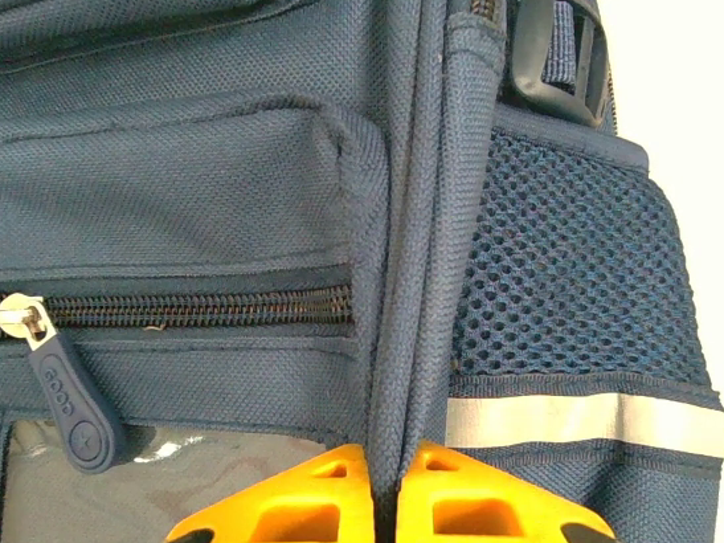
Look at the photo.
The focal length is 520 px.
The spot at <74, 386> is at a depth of 14.0 cm.
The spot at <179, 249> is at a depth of 13.6 cm.
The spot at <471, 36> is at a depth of 9.2 cm.
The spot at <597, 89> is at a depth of 13.9 cm.
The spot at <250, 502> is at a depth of 7.0 cm.
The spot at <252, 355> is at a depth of 13.0 cm.
